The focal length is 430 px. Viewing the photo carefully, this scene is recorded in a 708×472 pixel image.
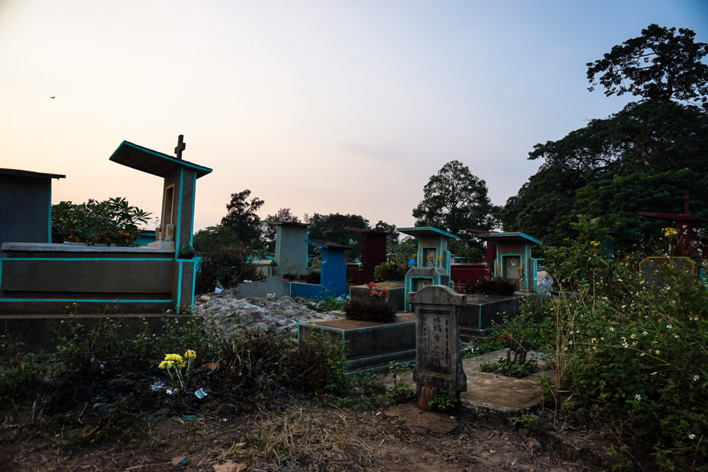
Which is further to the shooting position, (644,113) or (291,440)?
(644,113)

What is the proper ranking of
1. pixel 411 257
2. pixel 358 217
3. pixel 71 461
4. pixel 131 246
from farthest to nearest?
pixel 358 217, pixel 411 257, pixel 131 246, pixel 71 461

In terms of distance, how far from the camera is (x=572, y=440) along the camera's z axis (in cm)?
376

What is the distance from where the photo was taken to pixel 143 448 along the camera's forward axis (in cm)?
355

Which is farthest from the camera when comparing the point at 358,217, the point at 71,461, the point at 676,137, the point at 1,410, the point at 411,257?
the point at 358,217

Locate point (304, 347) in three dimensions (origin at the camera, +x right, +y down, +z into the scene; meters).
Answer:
(-0.61, 1.39, 5.34)

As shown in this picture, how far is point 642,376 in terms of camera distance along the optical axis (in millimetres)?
3629

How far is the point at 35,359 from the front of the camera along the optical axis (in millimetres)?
6133

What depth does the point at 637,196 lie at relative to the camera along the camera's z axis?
71.3ft

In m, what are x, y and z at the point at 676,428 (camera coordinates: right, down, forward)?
(2.42, 1.45, 3.24)

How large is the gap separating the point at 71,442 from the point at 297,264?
50.2 ft

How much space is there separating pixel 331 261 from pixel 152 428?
13.4 meters

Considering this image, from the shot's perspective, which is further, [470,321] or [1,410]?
[470,321]

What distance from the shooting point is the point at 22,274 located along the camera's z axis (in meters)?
7.15

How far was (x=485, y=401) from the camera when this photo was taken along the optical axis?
15.2ft

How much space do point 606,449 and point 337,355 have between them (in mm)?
2866

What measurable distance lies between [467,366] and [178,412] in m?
4.11

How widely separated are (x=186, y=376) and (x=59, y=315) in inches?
155

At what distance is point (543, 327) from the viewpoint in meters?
7.71

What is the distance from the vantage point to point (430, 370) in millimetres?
4871

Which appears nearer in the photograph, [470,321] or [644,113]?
[470,321]

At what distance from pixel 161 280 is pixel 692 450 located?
24.1 feet

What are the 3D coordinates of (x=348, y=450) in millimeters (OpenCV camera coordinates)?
(-48, 1813, 3637)
